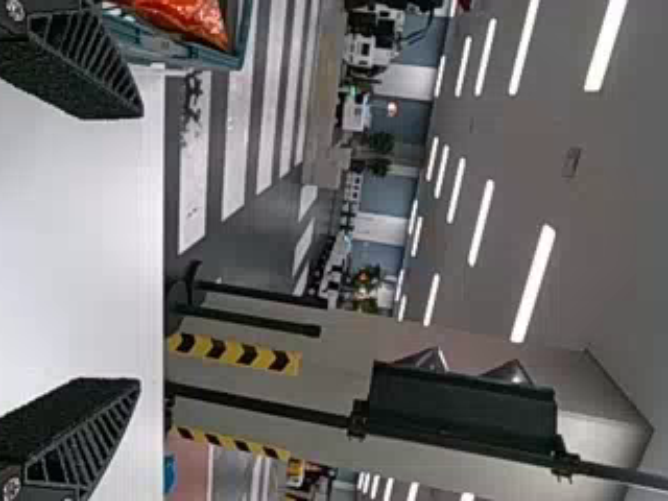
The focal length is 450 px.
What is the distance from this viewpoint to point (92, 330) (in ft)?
1.723

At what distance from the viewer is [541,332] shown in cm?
398.7

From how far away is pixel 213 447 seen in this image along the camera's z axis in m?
4.105

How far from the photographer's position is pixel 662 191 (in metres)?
2.688

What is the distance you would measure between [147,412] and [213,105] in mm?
2419

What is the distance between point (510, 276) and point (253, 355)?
3385 millimetres

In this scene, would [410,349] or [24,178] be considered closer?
[24,178]

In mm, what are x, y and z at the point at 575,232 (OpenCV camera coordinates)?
(1913, -142, 3688)

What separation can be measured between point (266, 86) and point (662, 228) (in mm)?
3042

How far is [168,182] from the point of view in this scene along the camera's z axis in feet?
7.639

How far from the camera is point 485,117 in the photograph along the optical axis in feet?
24.266

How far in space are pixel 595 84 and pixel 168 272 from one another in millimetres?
3565

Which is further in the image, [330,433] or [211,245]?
[211,245]

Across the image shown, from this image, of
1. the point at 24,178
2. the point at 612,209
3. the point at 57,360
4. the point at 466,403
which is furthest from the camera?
the point at 612,209

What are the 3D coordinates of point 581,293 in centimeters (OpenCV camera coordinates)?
(182.6, 31.7, 343.3)

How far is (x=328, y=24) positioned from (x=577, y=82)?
3742 mm

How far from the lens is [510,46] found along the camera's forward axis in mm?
6483

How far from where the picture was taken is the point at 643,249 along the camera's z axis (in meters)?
2.770

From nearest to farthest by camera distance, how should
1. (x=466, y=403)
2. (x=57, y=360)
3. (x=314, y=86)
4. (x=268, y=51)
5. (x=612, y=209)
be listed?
(x=57, y=360) → (x=466, y=403) → (x=612, y=209) → (x=268, y=51) → (x=314, y=86)

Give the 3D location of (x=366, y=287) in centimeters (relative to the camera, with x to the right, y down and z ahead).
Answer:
(80.6, 93.2, 1164.2)

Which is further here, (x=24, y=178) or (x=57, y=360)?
(x=57, y=360)

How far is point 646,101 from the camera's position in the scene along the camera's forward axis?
3.004 metres

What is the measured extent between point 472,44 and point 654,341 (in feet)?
27.324
